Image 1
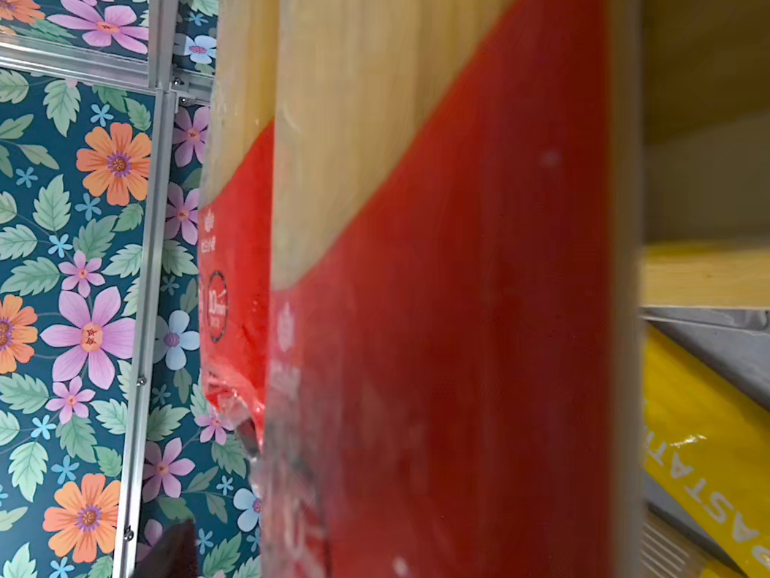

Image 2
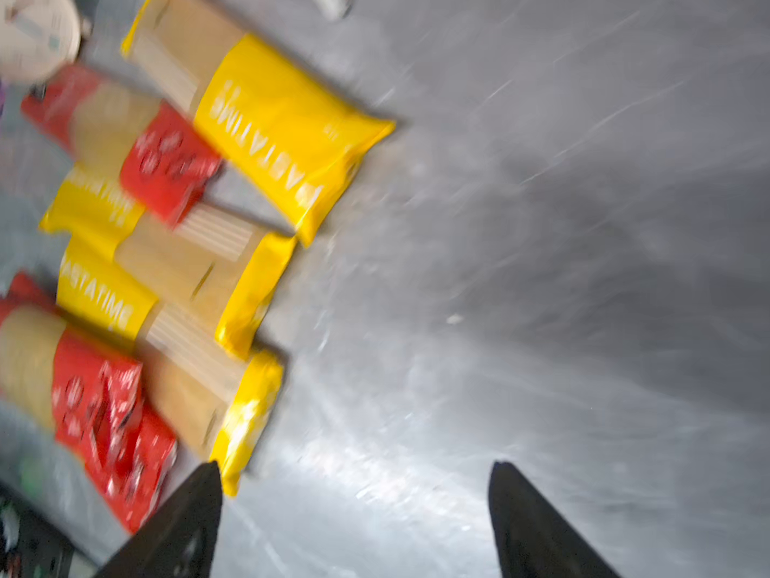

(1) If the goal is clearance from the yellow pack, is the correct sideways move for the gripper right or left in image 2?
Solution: Right.
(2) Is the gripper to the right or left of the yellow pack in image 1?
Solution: Left.
